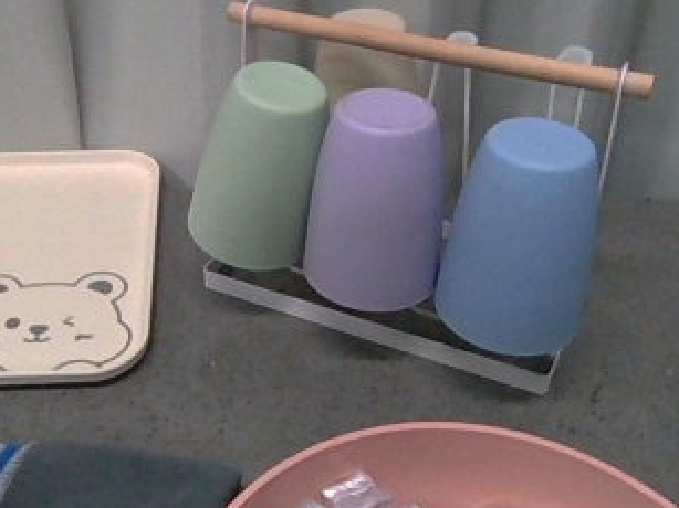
Q: How distant is pixel (385, 345) from pixel (529, 199)?
1) 15.2 inches 2) 6.2 inches 3) 9.7 inches 4) 4.0 inches
A: 2
Q: In terms of distance from the camera, does pixel (529, 199) exceed pixel (231, 180)?
1) Yes 2) No
A: 2
Q: Give me the range from the camera to pixel (162, 89).
1) 51.6 inches 2) 209.1 inches 3) 103.8 inches 4) 25.6 inches
A: 4
Q: What's the distance from my viewpoint to pixel (512, 445)?
1) 23.2 inches 2) 13.3 inches
A: 2
Q: How far away from the viewer does pixel (385, 345) sit?
1) 21.2 inches 2) 43.6 inches
A: 1
